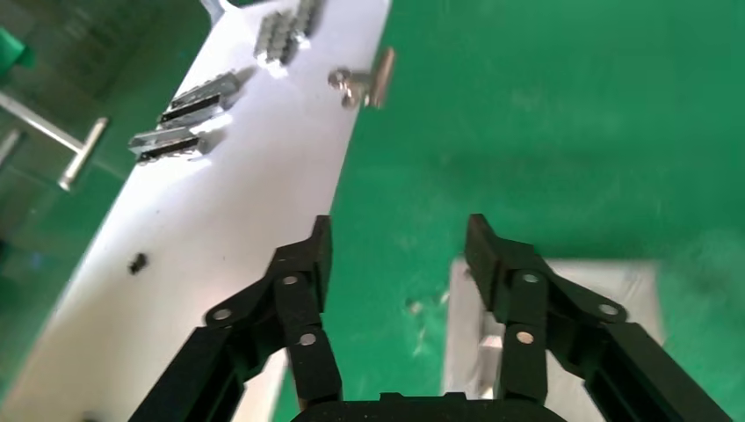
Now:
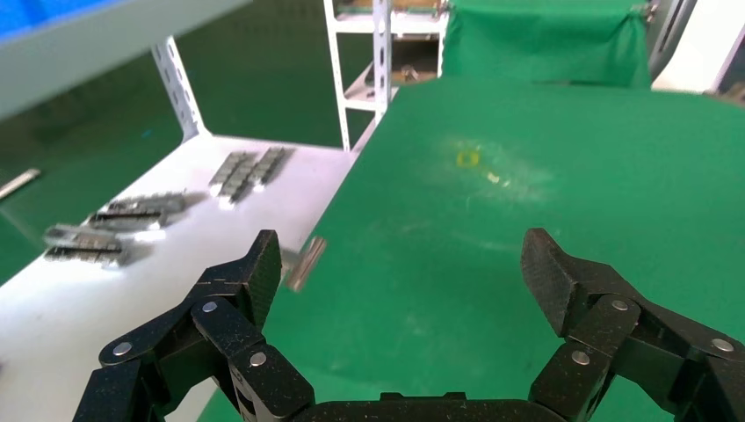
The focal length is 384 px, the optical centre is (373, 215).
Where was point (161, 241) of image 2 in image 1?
[229, 123]
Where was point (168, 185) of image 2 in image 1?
[215, 70]
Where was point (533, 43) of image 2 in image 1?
out of view
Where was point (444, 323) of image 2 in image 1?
[554, 95]
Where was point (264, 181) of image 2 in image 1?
[308, 34]
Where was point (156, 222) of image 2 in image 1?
[219, 107]
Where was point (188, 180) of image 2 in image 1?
[233, 59]
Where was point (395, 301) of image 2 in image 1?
[490, 88]
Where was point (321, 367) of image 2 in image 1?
[427, 171]
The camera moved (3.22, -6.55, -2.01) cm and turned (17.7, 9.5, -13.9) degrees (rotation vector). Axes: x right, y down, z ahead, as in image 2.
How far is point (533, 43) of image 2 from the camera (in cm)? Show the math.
Match in image 1: out of view, so can't triangulate
Depth ≈ 115.3 cm
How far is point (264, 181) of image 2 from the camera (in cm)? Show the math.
Match in image 1: (308, 34)
Lens distortion: small
Corrected for the turn = (308, 34) rotated by (-17.7, -9.5, 13.9) degrees = (279, 143)
Disparity in y = 143 - 181 = -38 px
Pixels from centre = 143 - 215 = -72 px
Depth = (focal length · move down - pixels from centre · move ahead) / disparity = (384 · (-6.55) - (-72) · (-2.01)) / (-38) = (-2515.2 - 144.72) / (-38) = -2659.92 / (-38) = 70.0 cm
